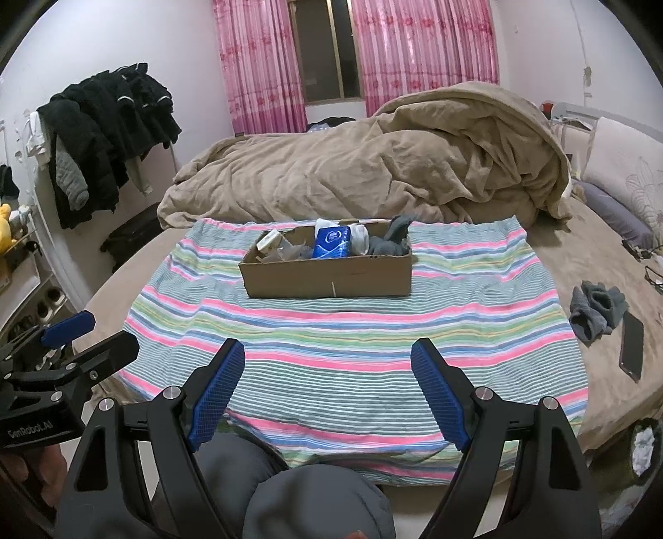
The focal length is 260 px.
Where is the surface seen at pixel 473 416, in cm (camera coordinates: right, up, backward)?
(4.8, -4.7, -6.4)

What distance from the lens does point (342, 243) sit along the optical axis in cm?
37.5

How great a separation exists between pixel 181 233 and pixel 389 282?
70.0 cm

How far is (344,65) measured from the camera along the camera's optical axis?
215.4cm

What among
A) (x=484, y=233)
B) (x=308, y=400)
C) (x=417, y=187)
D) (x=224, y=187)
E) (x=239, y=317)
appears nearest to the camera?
(x=308, y=400)

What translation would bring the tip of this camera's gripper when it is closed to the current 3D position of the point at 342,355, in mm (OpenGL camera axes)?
(17, -63, -166)

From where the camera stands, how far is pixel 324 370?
27.9 cm

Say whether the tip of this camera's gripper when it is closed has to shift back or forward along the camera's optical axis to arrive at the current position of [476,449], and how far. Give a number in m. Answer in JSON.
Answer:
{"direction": "back", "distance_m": 0.081}

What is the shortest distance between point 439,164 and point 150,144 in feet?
5.748

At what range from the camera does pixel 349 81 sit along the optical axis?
7.431ft

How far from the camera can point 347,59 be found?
2.100 meters

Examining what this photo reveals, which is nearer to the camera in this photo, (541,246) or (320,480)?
(320,480)

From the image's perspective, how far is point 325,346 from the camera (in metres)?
0.307

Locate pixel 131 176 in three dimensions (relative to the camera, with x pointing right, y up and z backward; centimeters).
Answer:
(-135.0, 65.4, -128.4)

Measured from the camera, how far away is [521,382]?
0.222 m

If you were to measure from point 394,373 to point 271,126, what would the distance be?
3.005m

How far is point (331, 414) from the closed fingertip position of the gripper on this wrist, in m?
0.157

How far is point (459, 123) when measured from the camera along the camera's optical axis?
0.434m

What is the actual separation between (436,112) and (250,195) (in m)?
0.514

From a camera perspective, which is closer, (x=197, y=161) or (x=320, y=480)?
(x=320, y=480)

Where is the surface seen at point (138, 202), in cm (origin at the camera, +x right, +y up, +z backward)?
(-147.9, 53.8, -153.9)

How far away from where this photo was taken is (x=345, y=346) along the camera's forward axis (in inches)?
12.05

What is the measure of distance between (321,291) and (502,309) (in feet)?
0.924

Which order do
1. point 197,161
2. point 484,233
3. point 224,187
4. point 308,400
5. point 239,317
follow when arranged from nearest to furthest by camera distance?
point 308,400, point 239,317, point 484,233, point 224,187, point 197,161

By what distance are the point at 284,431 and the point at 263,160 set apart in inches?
29.49

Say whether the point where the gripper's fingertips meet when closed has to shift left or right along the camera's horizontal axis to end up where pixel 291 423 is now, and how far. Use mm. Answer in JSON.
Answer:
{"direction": "left", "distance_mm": 40}

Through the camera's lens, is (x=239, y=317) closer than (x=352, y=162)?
Yes
